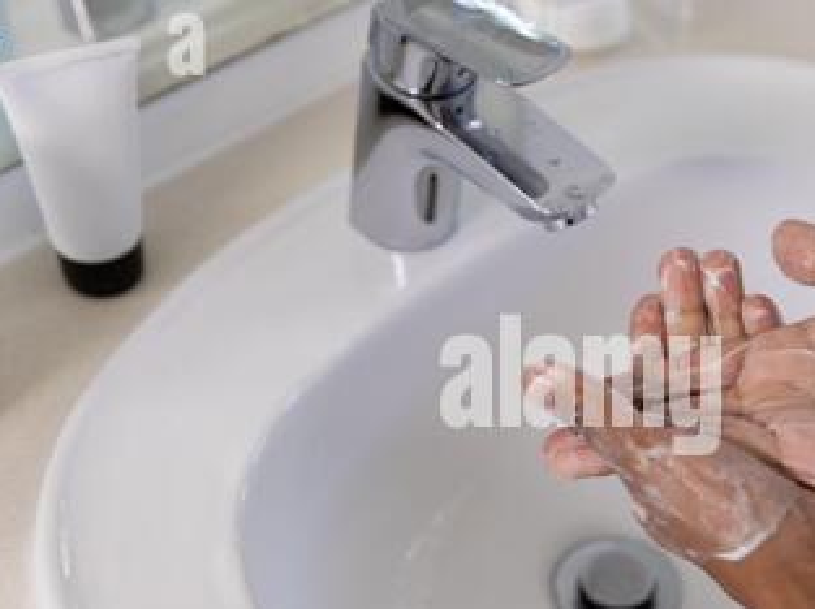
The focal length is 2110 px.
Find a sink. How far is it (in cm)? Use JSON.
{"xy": [459, 540], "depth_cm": 100.4}
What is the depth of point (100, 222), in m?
0.91
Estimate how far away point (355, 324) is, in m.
0.94
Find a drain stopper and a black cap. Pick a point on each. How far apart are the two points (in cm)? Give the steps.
Drain stopper: pixel (615, 586), depth ≈ 99.9 cm
Black cap: pixel (105, 274), depth ≈ 93.3 cm
Difference in the image plane ≈ 26.8 cm
Depth difference = 99.9 - 93.3 = 6.6 cm
Distance = sqrt(difference in the image plane^2 + depth difference^2) = sqrt(26.8^2 + 6.6^2) = 27.6 cm
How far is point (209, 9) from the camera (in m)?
0.99
